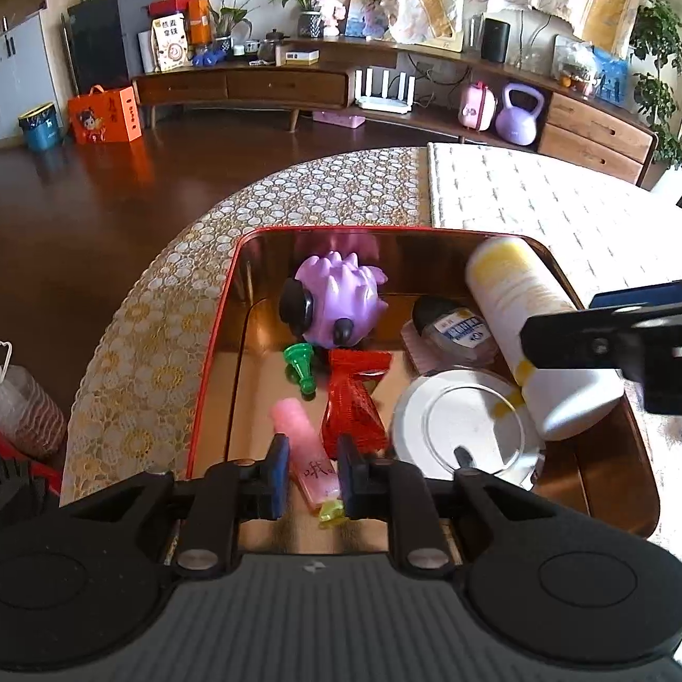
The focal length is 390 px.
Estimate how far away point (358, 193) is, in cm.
35.6
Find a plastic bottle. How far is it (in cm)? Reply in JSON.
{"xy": [18, 408], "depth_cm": 57.6}
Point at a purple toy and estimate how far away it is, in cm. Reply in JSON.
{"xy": [330, 304], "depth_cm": 19.0}
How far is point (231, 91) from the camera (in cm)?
152.0
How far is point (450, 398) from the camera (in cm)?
17.1
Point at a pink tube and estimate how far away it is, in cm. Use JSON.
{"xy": [286, 413], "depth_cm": 18.3}
